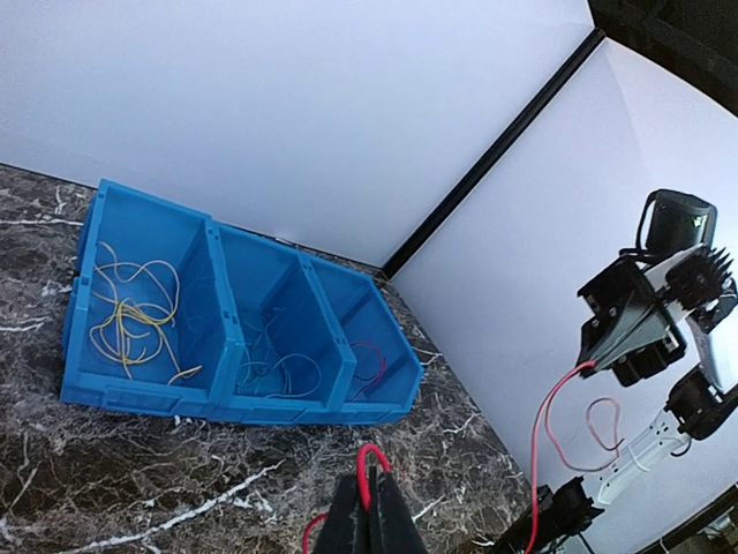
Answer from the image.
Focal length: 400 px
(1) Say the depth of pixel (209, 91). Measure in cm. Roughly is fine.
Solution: 56
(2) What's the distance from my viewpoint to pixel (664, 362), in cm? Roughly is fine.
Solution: 26
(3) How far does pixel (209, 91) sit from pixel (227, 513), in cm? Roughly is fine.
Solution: 59
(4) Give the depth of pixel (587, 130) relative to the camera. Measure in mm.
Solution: 834
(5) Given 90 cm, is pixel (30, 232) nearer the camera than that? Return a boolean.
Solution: true
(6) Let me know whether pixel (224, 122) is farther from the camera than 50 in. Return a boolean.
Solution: false
